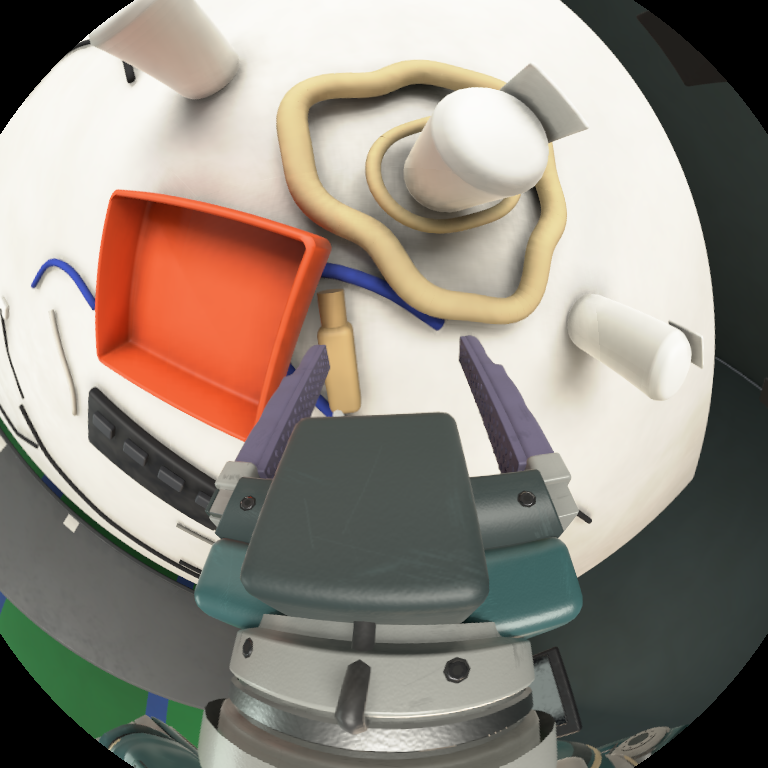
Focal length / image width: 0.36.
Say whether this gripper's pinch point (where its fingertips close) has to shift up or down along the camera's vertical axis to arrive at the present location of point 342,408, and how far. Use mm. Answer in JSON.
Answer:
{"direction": "down", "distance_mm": 44}

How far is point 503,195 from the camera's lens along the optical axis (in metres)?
0.113

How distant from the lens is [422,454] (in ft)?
0.137

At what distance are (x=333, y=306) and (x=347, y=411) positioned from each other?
103 millimetres

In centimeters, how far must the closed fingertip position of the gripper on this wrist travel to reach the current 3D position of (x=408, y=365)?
11.6

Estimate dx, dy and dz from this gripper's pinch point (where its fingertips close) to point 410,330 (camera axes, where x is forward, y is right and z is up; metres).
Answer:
(0.097, 0.020, 0.032)

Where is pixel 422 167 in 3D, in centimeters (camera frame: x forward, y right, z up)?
(13.3, 2.4, 13.4)

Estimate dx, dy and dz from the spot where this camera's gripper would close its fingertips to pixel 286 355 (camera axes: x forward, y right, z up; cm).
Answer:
(4.7, -8.5, 0.4)

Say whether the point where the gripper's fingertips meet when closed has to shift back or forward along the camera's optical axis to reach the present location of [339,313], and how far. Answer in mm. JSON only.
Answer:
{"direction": "forward", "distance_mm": 60}

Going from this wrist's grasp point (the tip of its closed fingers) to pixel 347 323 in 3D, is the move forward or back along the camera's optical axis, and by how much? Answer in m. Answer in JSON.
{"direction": "forward", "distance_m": 0.074}

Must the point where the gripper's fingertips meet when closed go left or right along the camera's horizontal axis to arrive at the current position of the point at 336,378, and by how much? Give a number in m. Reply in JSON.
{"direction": "left", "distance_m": 0.049}

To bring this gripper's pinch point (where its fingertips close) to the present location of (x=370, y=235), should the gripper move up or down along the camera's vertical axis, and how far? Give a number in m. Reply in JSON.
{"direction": "up", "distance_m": 0.092}

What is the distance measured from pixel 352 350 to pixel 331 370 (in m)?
0.026

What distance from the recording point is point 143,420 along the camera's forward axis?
0.291 metres

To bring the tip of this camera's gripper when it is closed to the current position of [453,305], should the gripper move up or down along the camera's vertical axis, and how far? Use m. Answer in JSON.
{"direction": "up", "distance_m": 0.045}

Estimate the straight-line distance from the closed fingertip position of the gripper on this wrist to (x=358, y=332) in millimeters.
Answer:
103

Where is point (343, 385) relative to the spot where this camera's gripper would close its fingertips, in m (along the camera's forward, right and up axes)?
(0.086, -0.043, -0.021)

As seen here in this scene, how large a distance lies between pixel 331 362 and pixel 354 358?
0.069ft

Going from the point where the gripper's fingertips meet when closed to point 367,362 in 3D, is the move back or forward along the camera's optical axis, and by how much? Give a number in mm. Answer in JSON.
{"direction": "forward", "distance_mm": 110}

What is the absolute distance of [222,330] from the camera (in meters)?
0.229
